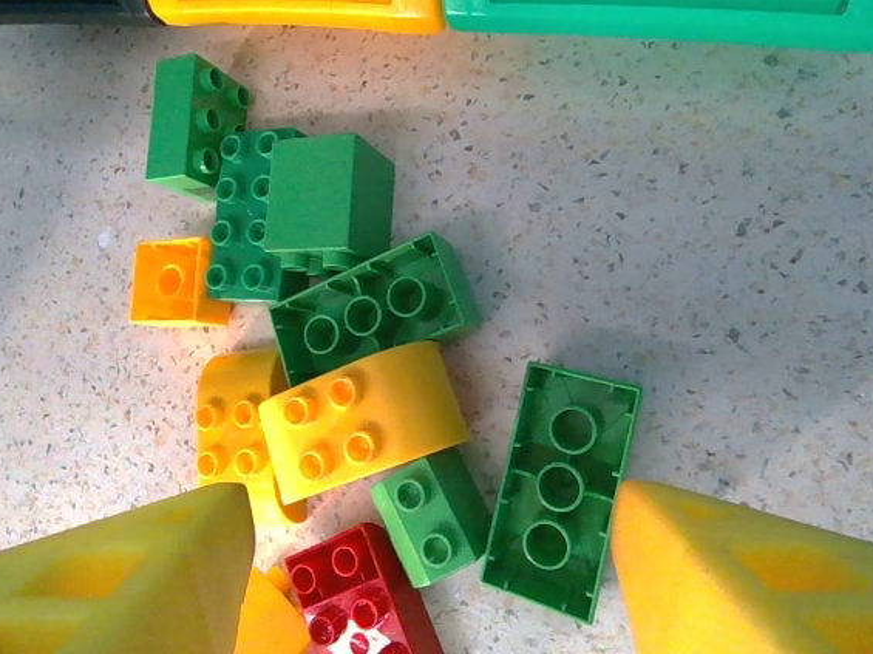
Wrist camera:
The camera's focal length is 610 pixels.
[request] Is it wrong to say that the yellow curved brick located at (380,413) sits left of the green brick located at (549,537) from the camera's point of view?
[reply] No.
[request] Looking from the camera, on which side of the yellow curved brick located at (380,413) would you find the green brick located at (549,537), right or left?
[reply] Right.
